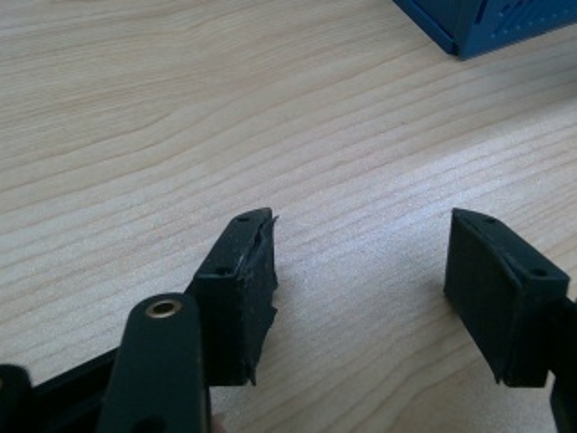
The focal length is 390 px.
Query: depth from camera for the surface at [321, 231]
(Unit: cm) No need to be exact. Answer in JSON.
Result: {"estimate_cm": 12}
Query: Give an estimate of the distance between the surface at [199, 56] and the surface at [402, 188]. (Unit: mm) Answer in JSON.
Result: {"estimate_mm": 102}
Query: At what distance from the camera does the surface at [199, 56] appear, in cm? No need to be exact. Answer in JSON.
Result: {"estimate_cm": 17}
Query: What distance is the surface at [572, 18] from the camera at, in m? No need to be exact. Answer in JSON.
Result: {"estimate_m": 0.16}
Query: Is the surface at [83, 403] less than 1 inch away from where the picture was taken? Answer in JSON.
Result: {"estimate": false}
